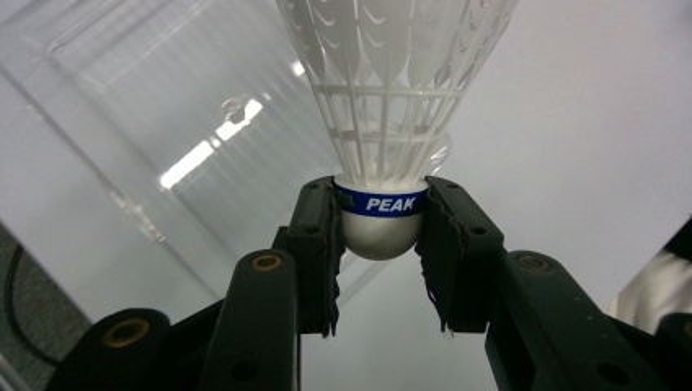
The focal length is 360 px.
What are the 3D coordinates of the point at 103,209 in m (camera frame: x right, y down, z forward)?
(-0.176, 0.010, 0.255)

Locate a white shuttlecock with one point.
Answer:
(389,106)

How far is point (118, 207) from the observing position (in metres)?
0.26

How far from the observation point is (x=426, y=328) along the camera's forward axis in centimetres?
27.2

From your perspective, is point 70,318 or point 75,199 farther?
point 70,318

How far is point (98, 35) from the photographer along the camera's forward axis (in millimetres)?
262

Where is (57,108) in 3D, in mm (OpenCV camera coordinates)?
(-210, -64, 256)

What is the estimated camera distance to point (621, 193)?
29.3 centimetres

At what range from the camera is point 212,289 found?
0.26 m

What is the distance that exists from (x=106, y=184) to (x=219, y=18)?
15.0 centimetres

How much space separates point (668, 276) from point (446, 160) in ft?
0.78

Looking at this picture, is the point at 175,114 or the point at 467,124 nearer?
the point at 175,114

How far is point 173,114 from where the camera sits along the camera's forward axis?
0.864 feet

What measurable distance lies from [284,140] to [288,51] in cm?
7.1

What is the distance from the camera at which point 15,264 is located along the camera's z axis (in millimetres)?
826

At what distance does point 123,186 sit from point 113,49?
0.10m

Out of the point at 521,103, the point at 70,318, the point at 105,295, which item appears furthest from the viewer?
the point at 70,318

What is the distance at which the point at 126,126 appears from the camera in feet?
0.85
